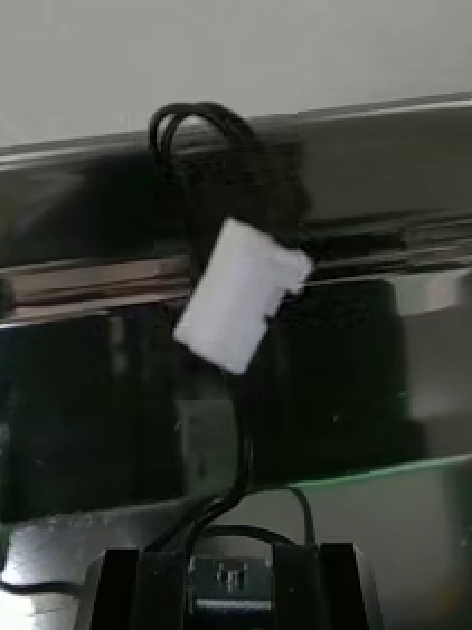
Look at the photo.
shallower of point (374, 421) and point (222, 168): point (222, 168)
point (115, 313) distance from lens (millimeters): 122
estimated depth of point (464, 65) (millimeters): 115
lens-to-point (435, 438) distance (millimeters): 133
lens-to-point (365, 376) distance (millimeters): 128
